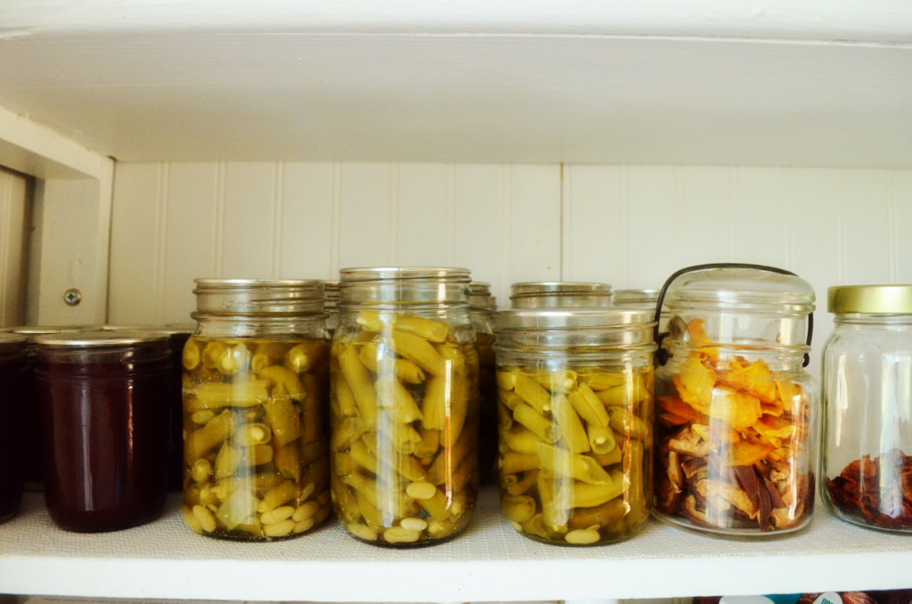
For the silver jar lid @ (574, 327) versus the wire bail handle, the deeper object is the wire bail handle.
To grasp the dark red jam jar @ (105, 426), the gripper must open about 7.0 cm.
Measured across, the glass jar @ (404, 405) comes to 7.8 cm.
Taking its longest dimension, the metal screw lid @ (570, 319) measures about 8.6 cm.
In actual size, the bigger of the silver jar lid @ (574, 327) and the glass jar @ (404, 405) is the glass jar.
